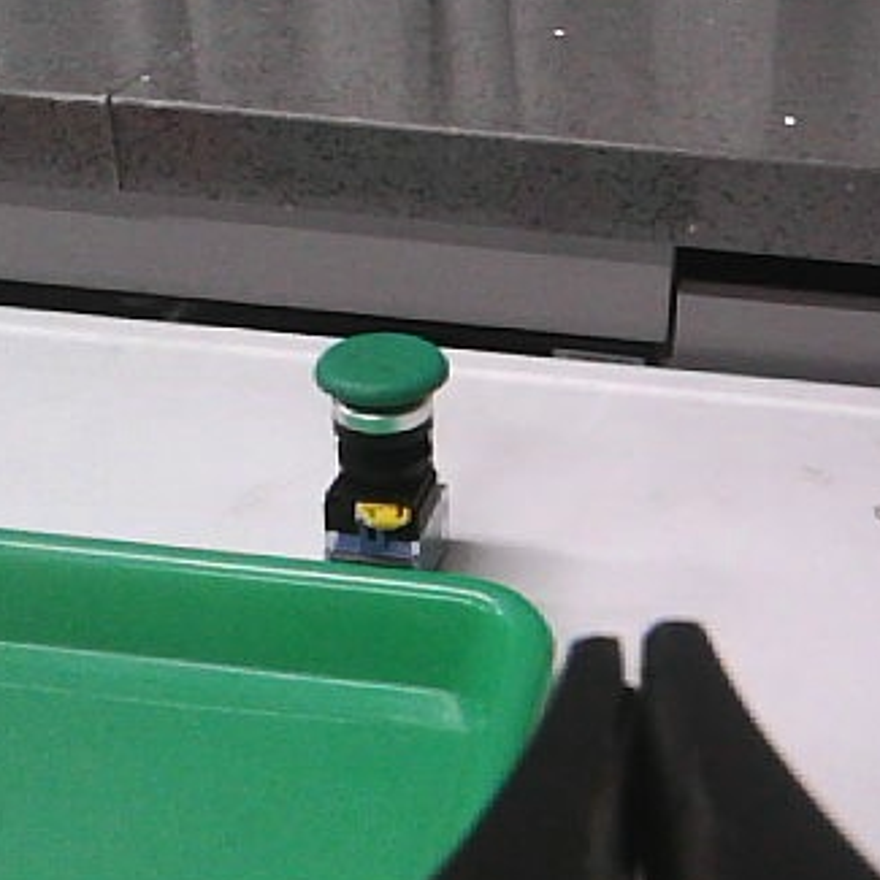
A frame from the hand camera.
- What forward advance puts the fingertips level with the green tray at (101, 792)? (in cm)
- Approx. 17.8 centimeters.
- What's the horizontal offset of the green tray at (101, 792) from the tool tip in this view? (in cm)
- Left by 13.5 centimeters.
